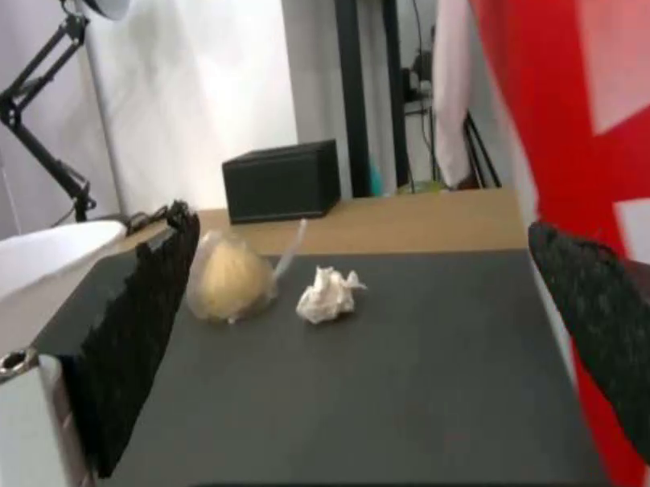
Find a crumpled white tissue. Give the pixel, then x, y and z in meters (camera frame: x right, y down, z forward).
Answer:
(330, 294), at (0.005, 0.038, 0.390)

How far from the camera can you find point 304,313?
386 millimetres

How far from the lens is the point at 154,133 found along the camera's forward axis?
3.165 feet

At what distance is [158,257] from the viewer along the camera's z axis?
0.101 m

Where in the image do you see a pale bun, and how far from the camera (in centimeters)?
(231, 278), 42.9 centimeters

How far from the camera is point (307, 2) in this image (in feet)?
2.830

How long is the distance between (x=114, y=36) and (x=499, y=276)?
0.965 meters

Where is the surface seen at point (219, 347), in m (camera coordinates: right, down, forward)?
(-0.108, 0.080, 0.406)

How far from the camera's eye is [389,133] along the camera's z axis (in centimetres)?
140.4

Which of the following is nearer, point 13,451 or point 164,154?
point 13,451

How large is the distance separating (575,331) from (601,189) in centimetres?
7.2

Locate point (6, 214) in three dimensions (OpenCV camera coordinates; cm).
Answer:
(-93.1, -6.5, 114.6)

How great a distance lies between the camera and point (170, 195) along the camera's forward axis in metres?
0.988

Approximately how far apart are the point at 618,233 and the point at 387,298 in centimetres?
30.2

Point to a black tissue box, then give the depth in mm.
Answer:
(281,181), 716 mm

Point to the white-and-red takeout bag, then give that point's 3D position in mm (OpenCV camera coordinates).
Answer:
(610, 100), at (104, -39, 139)

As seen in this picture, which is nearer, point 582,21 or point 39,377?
point 39,377

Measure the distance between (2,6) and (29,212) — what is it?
42.0 centimetres

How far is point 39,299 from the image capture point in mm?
306

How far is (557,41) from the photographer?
0.155 meters

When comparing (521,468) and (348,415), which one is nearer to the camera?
(521,468)
